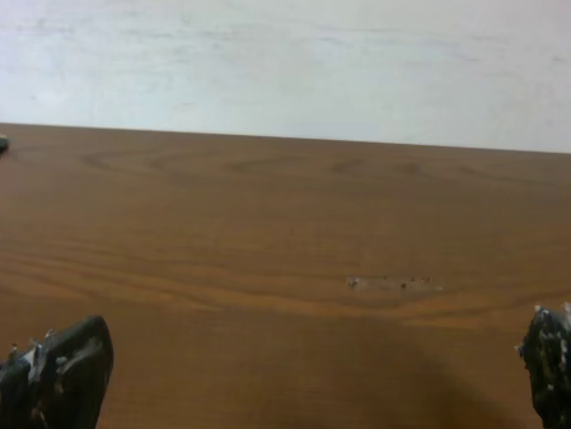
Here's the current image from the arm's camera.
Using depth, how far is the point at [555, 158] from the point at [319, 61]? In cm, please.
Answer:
36.2cm
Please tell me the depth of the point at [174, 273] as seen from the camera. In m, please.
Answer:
Somewhere near 0.374m.
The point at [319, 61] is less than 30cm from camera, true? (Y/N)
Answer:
N
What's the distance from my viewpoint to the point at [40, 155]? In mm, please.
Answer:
Approximately 568mm.
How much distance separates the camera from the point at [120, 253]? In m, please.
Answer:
Estimated at 0.395m.
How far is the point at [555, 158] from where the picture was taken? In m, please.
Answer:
0.564m.
